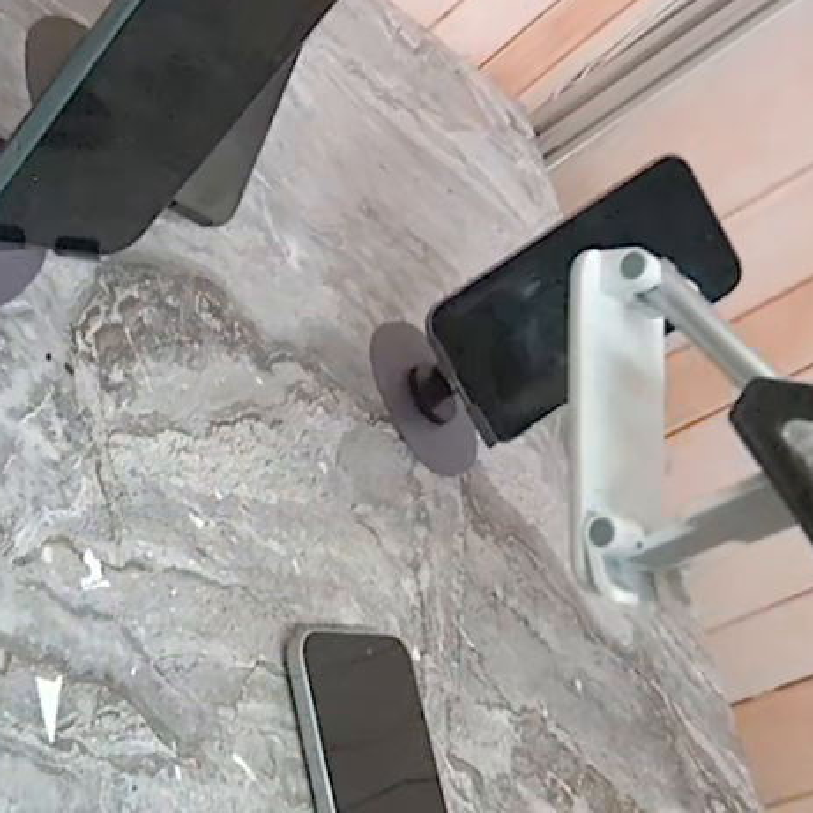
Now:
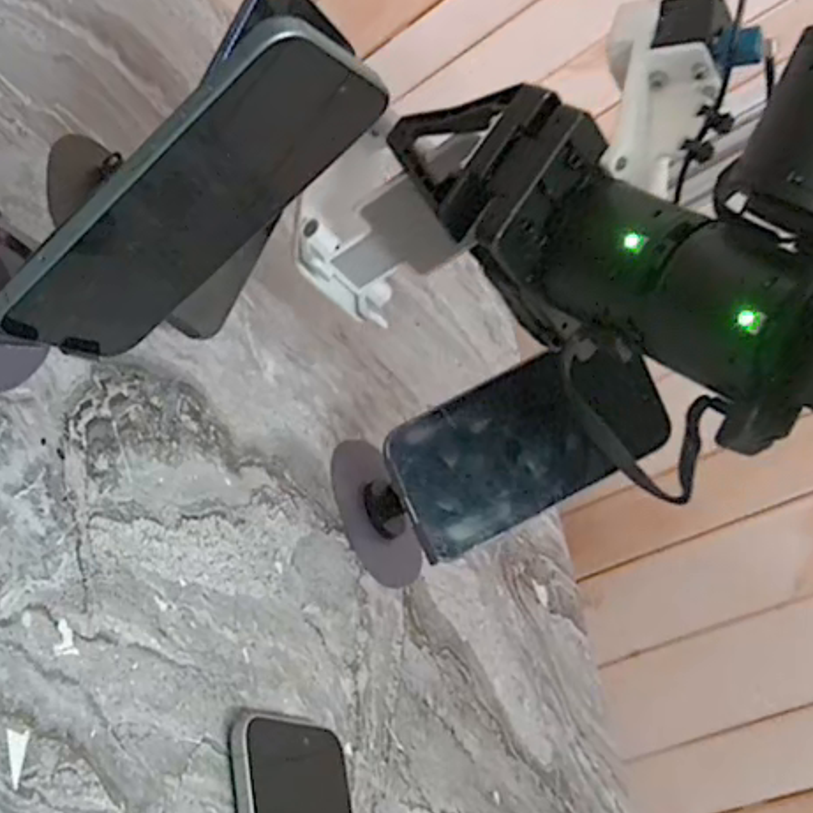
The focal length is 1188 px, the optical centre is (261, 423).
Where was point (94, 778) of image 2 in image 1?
[139, 719]
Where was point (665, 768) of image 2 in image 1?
[751, 633]
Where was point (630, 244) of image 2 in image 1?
moved
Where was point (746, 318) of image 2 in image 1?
moved
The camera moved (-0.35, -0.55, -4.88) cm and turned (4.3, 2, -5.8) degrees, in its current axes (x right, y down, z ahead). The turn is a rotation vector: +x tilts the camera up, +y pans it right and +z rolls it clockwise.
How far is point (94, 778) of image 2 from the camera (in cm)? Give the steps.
Match in image 1: (139, 719)
Lens distortion: small, but non-square pixels can throw off triangulation
Depth by eye ≈ 42.5 cm
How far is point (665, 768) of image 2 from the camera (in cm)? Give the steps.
Match in image 1: (751, 633)
Lens distortion: small, but non-square pixels can throw off triangulation
Depth by eye ≈ 87.3 cm
